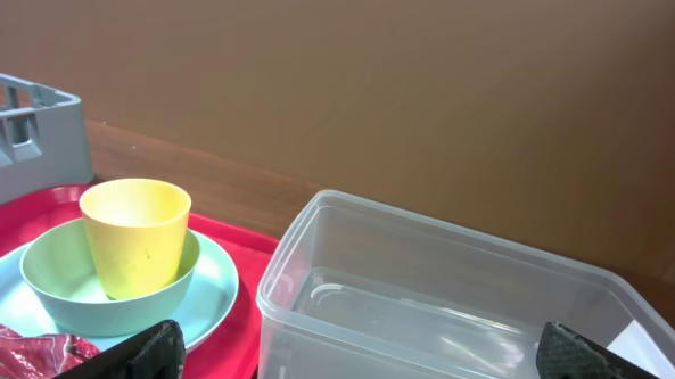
Question: From fingertips to the yellow cup seen at (x=134, y=209), what's the distance?
1) 17 cm
2) 27 cm
Answer: 2)

Question: What two moves in the plane perpendicular to the gripper's axis would put the TCP in line with the red printed snack wrapper seen at (x=36, y=357)?
1) left by 19 cm; up by 10 cm
2) right by 19 cm; down by 10 cm
3) left by 19 cm; down by 10 cm
4) right by 19 cm; up by 10 cm
Answer: 3)

Question: Looking at the image, is the plate seen at (x=208, y=301) situated on the gripper's left or right?
1) right
2) left
Answer: 2)

Question: Please report the distance between the lens and the red printed snack wrapper seen at (x=36, y=357).
1) 66 cm
2) 31 cm
3) 45 cm
4) 21 cm
Answer: 4)

Question: Along the direction of approach, how far does the plate seen at (x=208, y=301) lie ahead of the tips?
1) 18 cm
2) 27 cm
Answer: 1)

